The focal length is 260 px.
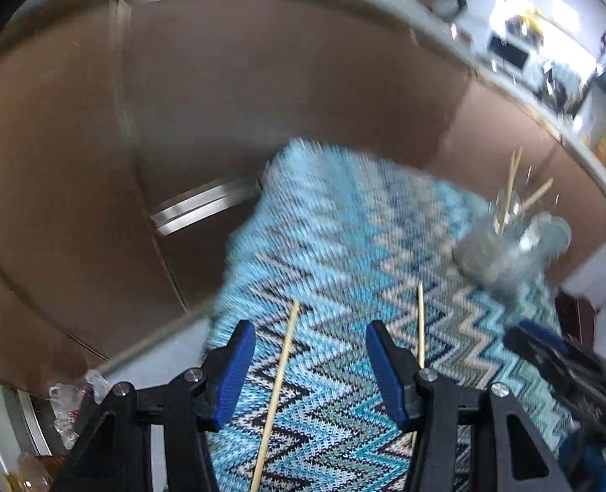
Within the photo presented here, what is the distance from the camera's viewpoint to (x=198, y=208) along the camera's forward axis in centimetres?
38.8

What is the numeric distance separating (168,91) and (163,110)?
0.02 metres

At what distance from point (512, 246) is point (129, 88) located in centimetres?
48.9

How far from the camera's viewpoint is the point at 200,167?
34.0 cm

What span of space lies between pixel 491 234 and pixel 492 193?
0.89 m

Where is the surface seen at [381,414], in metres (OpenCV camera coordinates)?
(0.072, 0.155, 0.192)

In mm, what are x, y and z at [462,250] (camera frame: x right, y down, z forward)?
(231, 4, 322)

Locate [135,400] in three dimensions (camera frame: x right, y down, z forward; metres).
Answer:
(-0.059, 0.052, 0.063)

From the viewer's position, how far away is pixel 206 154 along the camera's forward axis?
332mm

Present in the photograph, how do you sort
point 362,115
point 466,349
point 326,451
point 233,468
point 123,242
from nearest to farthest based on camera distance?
1. point 233,468
2. point 326,451
3. point 466,349
4. point 123,242
5. point 362,115

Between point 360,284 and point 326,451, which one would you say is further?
point 360,284

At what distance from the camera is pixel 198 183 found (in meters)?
0.36

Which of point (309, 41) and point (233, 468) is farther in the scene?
point (309, 41)

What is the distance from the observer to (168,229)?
37.1 centimetres

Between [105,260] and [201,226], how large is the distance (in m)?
0.18

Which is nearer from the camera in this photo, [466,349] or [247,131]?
[466,349]

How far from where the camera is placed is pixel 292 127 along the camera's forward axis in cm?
40.8

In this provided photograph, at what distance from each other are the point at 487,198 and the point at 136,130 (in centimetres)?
123.6

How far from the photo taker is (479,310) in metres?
0.29

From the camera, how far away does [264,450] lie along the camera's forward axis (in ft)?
0.52

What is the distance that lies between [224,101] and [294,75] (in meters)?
0.12

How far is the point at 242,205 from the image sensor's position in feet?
1.52

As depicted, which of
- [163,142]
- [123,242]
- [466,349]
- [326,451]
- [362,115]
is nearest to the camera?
[326,451]
